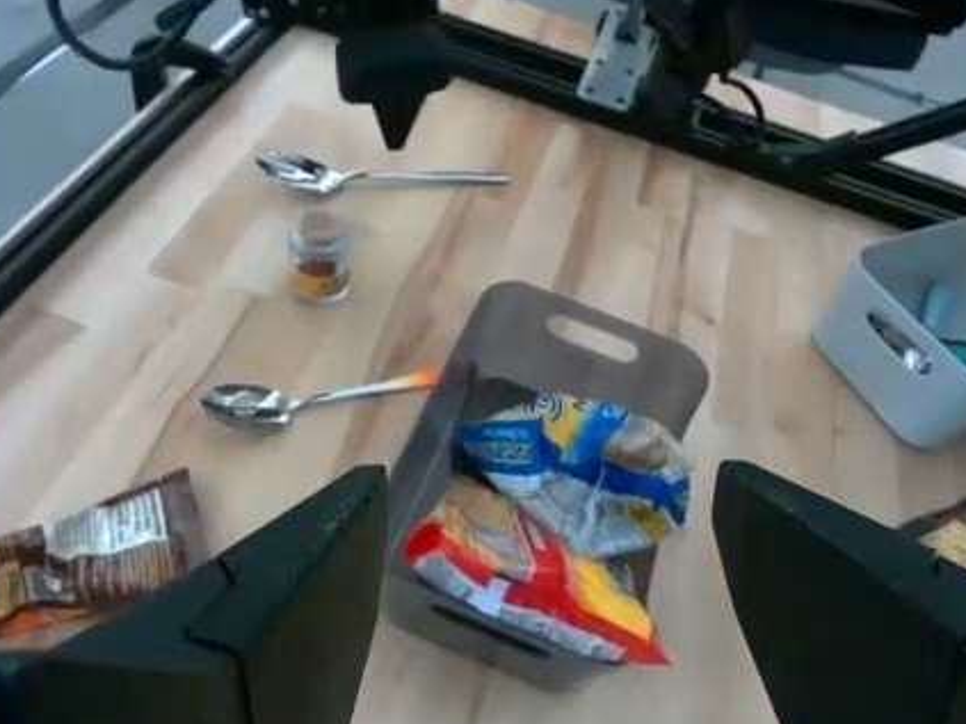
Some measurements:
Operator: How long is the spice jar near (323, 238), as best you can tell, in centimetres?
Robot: 6.1 centimetres
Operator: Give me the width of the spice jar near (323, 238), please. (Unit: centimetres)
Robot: 3.6 centimetres
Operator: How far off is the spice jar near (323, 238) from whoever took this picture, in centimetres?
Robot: 46.7 centimetres
